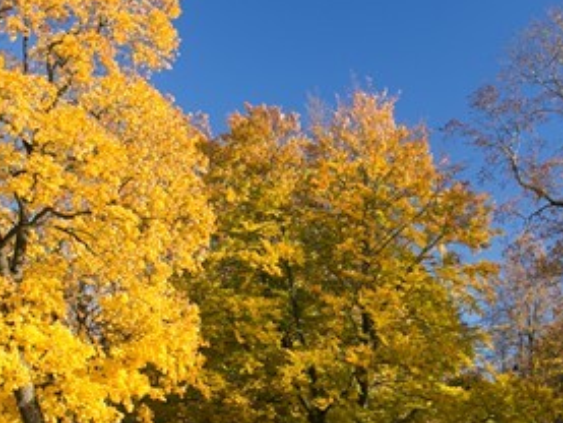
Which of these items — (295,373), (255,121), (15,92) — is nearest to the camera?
(15,92)

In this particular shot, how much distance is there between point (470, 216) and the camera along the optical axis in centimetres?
2857

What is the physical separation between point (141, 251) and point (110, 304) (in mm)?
1214

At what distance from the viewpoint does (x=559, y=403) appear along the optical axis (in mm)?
28844

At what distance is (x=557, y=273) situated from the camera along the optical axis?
3453 centimetres

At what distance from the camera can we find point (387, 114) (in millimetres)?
30265

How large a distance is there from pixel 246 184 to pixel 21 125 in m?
11.2

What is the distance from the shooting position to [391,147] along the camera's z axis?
1143 inches

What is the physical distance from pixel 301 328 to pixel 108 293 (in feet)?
25.4

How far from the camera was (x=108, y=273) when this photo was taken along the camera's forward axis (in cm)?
2172

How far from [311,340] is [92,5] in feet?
36.9

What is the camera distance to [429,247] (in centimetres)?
2877

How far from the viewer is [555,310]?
177 feet

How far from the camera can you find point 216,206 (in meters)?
32.1

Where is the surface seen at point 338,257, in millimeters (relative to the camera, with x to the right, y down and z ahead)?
(1561, 1250, 28813)

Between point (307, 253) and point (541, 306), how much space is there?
30689 millimetres

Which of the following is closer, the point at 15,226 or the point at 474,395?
the point at 15,226

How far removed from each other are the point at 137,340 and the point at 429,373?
31.8 ft

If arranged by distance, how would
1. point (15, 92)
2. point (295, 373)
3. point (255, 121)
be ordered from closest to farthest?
point (15, 92) < point (295, 373) < point (255, 121)

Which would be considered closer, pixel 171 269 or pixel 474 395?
pixel 171 269

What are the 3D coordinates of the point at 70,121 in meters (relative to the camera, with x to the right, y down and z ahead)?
(-3.94, -1.67, 20.81)

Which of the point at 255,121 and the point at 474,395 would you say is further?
the point at 255,121

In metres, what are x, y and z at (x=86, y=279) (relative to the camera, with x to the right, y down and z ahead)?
(-4.19, 1.51, 23.60)
